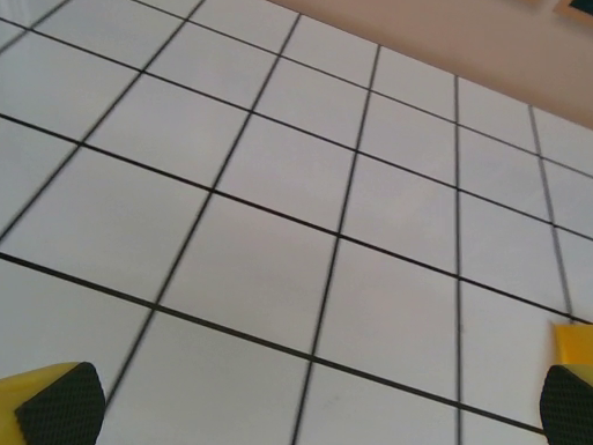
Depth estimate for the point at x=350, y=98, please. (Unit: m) about 0.456 m
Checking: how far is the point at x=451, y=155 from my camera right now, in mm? about 443 mm
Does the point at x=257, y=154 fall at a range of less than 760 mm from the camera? yes
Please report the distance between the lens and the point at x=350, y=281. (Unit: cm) about 32.3 cm
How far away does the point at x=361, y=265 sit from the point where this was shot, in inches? about 13.1 in
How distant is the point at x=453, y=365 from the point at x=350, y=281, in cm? about 8.9 cm
